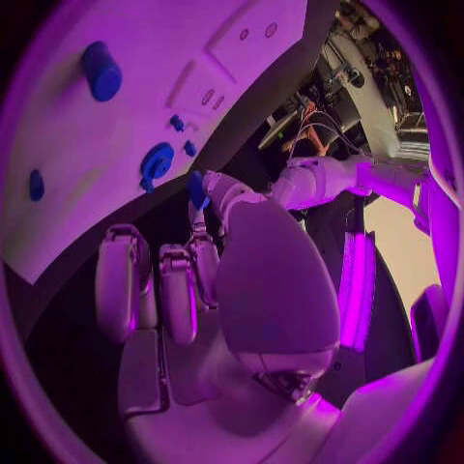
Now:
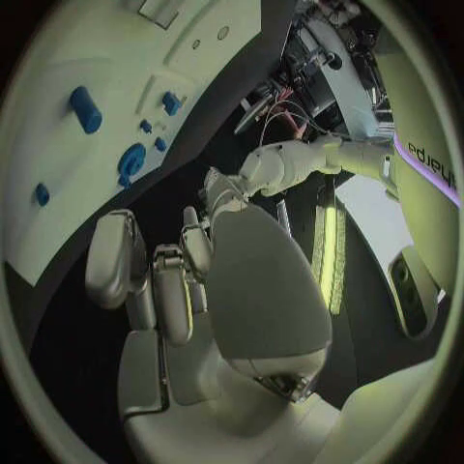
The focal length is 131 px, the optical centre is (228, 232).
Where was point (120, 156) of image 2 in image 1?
[144, 153]
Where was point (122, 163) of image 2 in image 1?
[146, 163]
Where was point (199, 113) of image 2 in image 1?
[233, 121]
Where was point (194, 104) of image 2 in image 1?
[230, 109]
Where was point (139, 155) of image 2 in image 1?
[166, 156]
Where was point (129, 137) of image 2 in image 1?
[156, 133]
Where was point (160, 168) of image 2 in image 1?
[187, 176]
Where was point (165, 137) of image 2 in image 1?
[196, 141]
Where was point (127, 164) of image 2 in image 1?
[151, 165]
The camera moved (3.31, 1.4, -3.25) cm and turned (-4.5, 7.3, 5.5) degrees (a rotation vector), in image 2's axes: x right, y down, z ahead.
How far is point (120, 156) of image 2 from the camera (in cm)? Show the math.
In image 1: (144, 153)
Lens distortion: too large to triangulate
Depth by eye ≈ 16.1 cm
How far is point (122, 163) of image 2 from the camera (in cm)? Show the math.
In image 1: (146, 163)
Lens distortion: too large to triangulate
Depth by eye ≈ 16.9 cm
